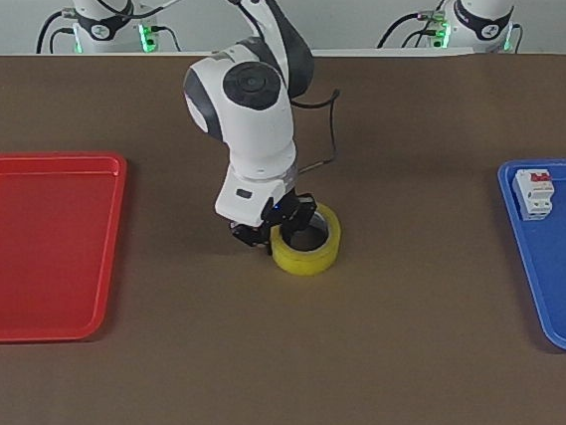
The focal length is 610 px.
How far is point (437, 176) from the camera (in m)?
1.077
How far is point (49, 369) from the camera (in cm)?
86.6
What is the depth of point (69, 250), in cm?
97.5
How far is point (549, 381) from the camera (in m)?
0.871
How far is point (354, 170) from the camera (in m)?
1.081
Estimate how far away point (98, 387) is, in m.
0.855
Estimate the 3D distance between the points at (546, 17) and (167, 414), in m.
1.756
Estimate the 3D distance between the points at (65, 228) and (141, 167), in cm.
16.4
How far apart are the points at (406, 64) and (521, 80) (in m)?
0.228
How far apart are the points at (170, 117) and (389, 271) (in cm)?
49.7
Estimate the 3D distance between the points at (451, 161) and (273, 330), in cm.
44.7
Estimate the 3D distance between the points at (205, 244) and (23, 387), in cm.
32.8
